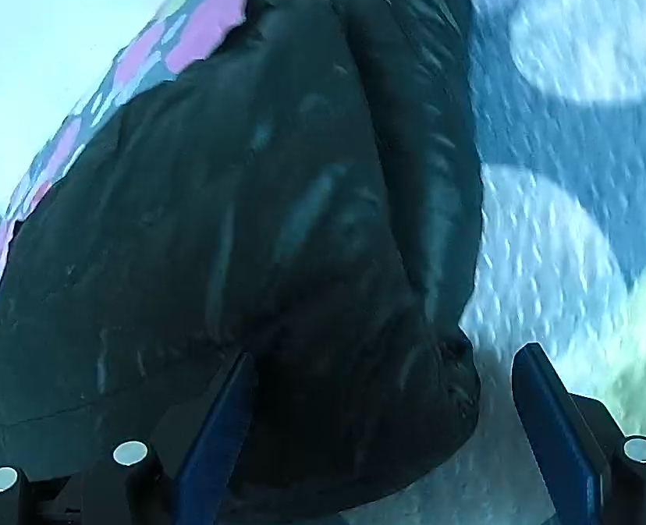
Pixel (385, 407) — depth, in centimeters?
10.6 cm
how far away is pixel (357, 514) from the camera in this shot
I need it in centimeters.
13.2 cm
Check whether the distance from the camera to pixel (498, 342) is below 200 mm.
yes
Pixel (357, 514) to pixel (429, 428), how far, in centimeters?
5.0 cm
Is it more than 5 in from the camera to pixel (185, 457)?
no
